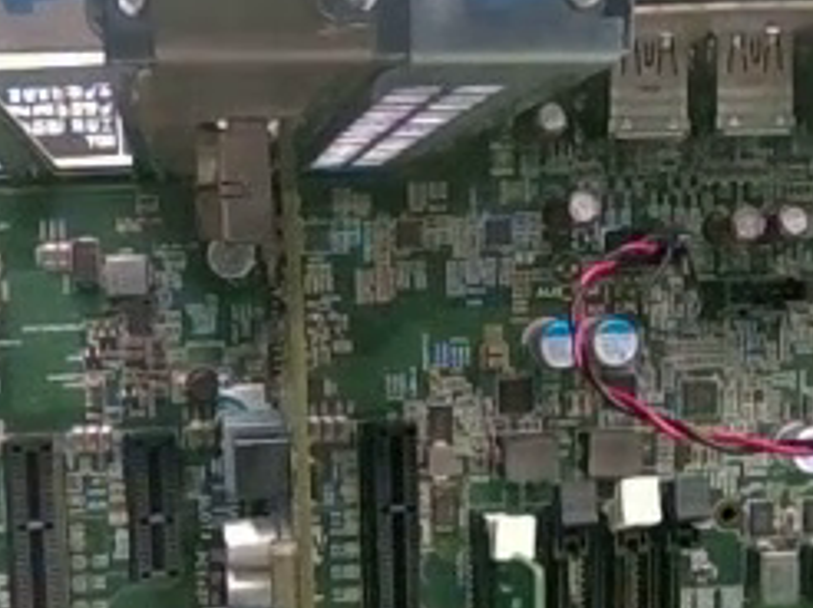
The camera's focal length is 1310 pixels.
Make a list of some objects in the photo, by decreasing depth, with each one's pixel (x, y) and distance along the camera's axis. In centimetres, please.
blue silver capacitor: [616, 342]; 22.8 cm
black RAM slot: [150, 460]; 22.6 cm

